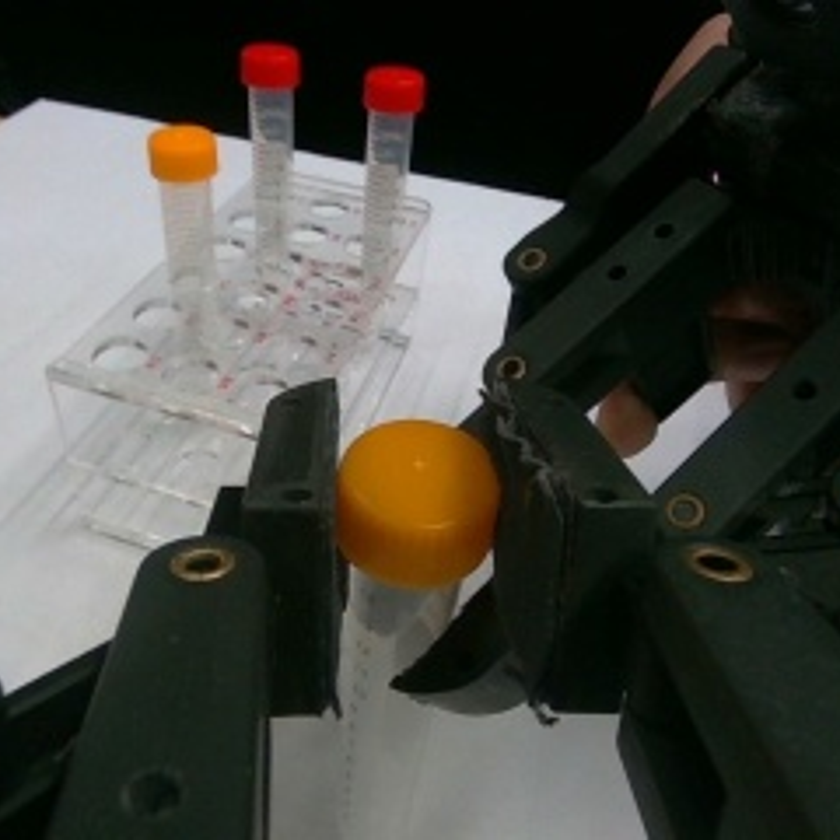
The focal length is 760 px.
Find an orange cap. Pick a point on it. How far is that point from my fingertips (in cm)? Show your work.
Where the fingertips would meet: at (407, 471), depth ~ 11.4 cm
Orange cap: at (418, 477), depth ~ 8.5 cm
Forward = object depth - fingertip depth = 8.5 - 11.4 = -2.9 cm
Right of the fingertips ~ -0.1 cm
Down from the fingertips ~ -0.1 cm
Straight-line distance = sqrt(forward**2 + right**2 + down**2) = sqrt((-2.9)**2 + (-0.1)**2 + (-0.1)**2) = 2.9 cm
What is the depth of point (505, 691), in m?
0.115
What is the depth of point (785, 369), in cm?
10.7
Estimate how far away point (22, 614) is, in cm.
24.3
